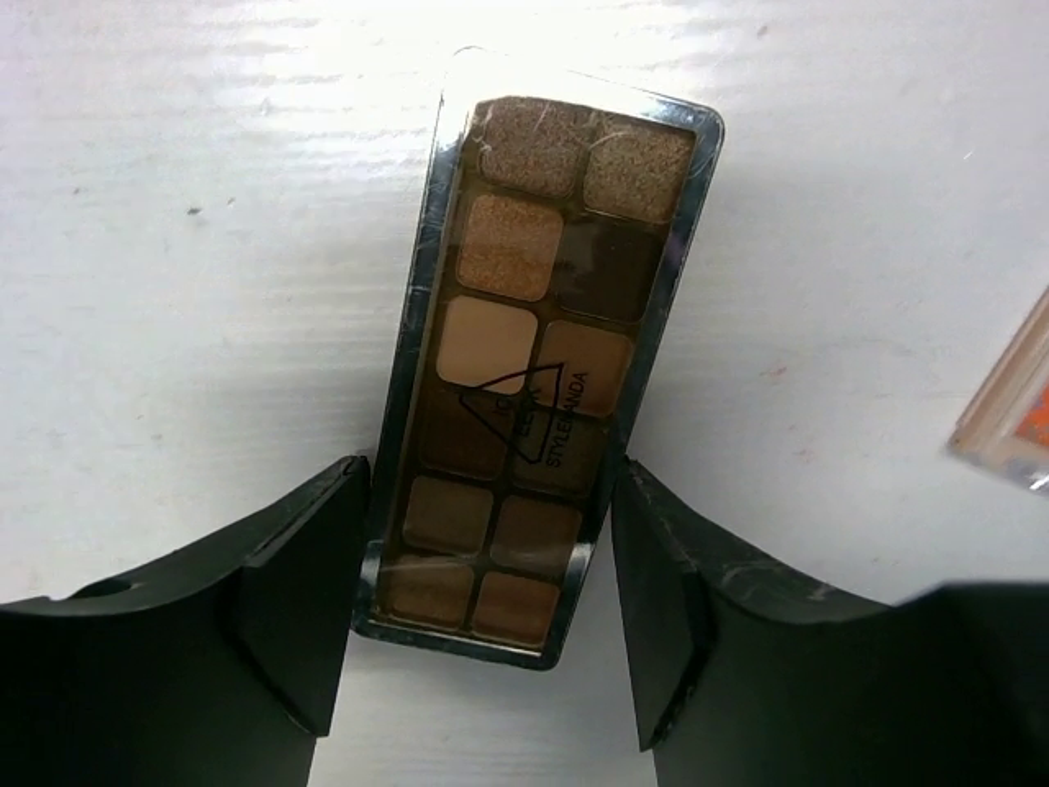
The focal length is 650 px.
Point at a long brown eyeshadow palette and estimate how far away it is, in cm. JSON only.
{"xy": [569, 179], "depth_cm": 12.4}
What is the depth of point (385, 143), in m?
0.127
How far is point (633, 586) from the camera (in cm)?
11.6
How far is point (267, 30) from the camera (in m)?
0.120
